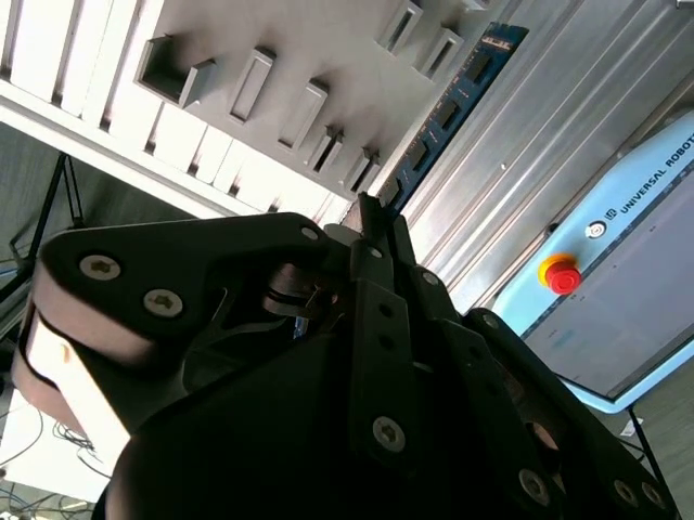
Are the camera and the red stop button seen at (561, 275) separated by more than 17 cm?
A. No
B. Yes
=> B. Yes
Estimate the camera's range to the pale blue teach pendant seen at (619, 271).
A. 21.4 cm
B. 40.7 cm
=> B. 40.7 cm
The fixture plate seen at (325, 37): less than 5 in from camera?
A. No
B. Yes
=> A. No
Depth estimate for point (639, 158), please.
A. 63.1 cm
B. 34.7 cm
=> B. 34.7 cm
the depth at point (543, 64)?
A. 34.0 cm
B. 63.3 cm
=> A. 34.0 cm
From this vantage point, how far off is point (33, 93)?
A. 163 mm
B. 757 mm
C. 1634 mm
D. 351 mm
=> D. 351 mm
